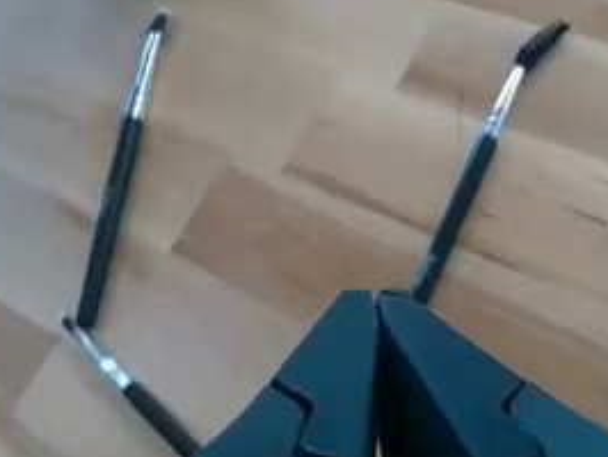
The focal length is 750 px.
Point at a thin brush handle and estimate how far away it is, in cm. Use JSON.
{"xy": [129, 140], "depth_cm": 28.7}
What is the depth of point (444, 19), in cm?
28.0
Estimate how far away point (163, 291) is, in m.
0.257
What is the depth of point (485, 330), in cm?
22.4
